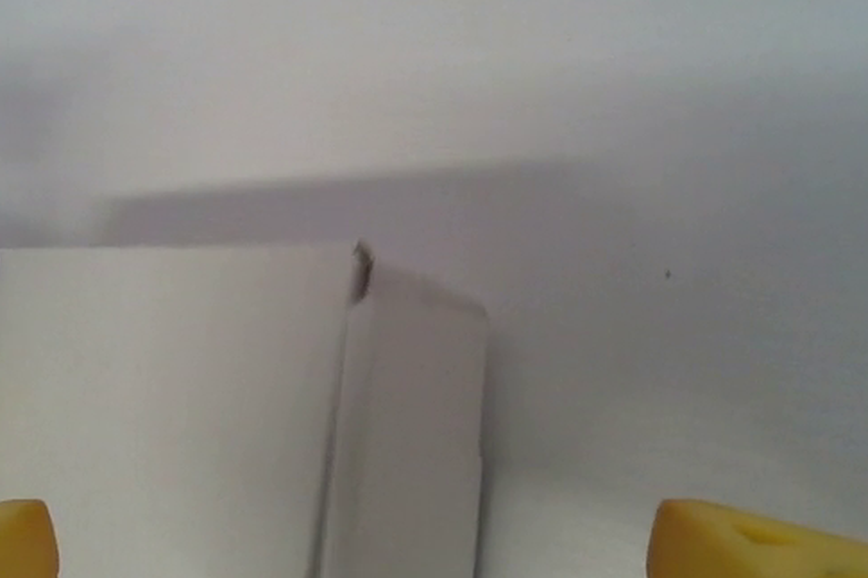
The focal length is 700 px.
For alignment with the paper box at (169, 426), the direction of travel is left.
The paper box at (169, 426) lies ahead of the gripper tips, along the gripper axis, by 4.4 centimetres.
